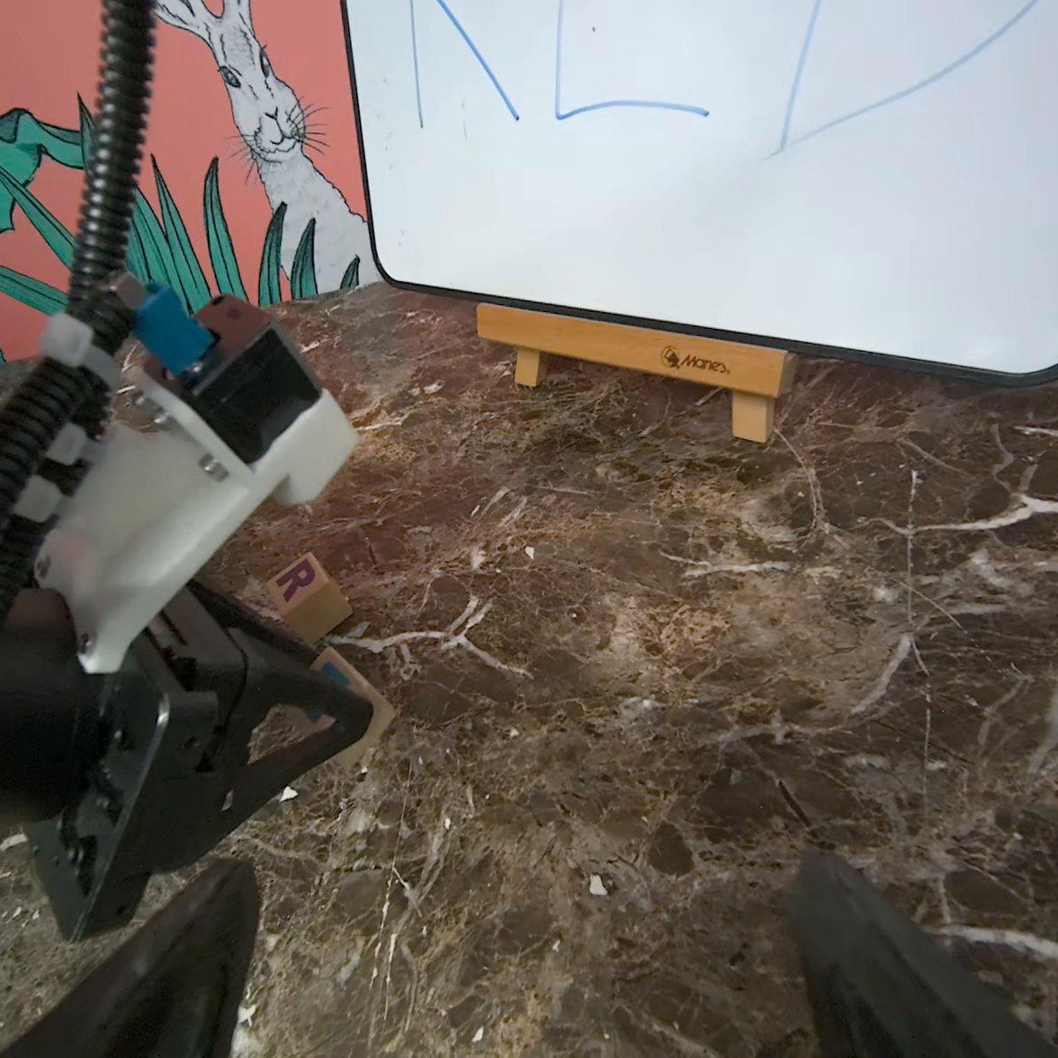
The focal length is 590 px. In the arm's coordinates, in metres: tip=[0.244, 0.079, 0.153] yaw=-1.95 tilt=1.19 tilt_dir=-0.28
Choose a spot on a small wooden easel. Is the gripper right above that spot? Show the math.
Small wooden easel: at (744, 368)
Spot straight below the gripper: (626, 996)
Gap right in the picture ≈ 0.091 m
Gap up in the picture ≈ 0.230 m
Picture right, in the arm's axes = (cos(yaw), sin(yaw)) = (cos(-1.95), sin(-1.95)) = (-0.370, -0.929)
Picture up, in the arm's axes = (-sin(yaw), cos(yaw)) = (0.929, -0.370)
Move = gap right × picture right + gap up × picture up = 0.091 × (-0.370, -0.929) + 0.230 × (0.929, -0.370) = (0.180, -0.170) m
New position = tip + move = (0.244, 0.079) + (0.180, -0.170) = (0.424, -0.091) m
Length of the move = √(0.180² + (-0.170)²) = 0.248 m
Lined up (within 0.02 m)? 0.248 ≥ 0.02, so no
